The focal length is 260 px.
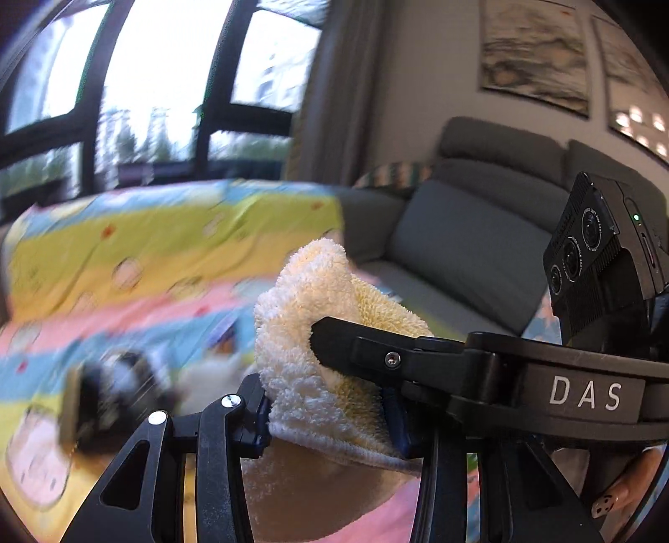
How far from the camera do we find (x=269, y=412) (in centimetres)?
7.3

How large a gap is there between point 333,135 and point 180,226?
885 mm

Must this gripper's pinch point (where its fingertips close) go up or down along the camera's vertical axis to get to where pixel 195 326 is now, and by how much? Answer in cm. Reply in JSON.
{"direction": "down", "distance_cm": 3.4}

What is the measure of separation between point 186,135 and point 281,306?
4.242ft

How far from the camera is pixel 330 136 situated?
3.497 feet

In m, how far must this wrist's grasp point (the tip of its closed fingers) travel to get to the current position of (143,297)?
0.482

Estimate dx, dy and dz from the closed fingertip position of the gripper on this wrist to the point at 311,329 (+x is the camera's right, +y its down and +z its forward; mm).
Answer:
(-7, -20, -43)

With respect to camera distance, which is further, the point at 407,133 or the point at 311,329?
the point at 407,133

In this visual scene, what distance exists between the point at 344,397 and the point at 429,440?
0.031 m

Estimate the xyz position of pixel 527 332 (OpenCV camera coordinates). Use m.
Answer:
(0.530, 0.124, 0.541)

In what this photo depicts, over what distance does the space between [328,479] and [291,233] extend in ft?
2.024

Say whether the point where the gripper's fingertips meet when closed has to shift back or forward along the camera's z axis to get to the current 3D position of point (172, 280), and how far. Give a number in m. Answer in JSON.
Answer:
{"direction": "forward", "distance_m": 0.351}

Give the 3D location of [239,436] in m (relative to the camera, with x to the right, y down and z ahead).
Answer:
(-0.026, 0.043, 0.062)

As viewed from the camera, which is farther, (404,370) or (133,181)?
(133,181)

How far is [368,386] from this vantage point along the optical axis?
3.40 inches

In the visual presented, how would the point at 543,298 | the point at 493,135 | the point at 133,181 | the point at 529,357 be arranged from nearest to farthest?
the point at 529,357, the point at 543,298, the point at 493,135, the point at 133,181

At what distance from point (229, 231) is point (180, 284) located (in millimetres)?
173

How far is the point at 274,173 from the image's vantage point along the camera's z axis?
1299mm

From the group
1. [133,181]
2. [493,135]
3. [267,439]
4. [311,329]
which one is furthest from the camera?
[133,181]

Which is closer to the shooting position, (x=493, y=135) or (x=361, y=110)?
(x=493, y=135)

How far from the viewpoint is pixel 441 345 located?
0.239ft

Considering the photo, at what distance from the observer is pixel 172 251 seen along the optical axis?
486 mm

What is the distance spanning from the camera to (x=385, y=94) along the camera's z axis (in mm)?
1158

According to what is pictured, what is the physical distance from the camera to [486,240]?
67.4 cm

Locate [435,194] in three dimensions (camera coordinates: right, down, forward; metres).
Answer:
(0.367, -0.329, 0.823)

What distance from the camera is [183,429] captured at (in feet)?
0.200

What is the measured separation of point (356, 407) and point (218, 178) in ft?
4.300
